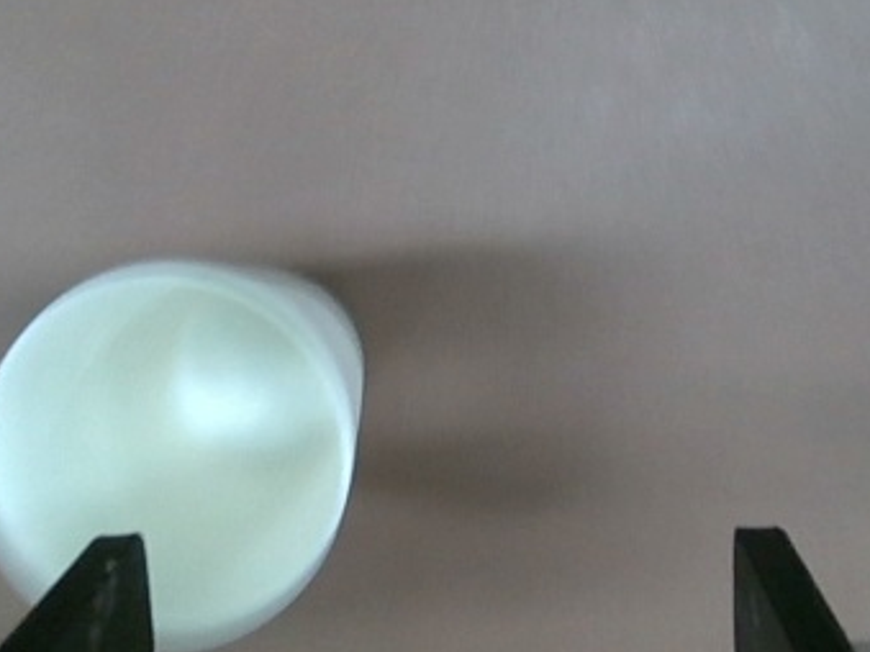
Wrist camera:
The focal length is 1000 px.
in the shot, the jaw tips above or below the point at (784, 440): Below.
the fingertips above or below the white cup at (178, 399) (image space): Below.
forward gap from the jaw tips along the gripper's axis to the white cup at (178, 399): 0.10 m.
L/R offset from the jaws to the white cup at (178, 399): Left by 0.07 m.
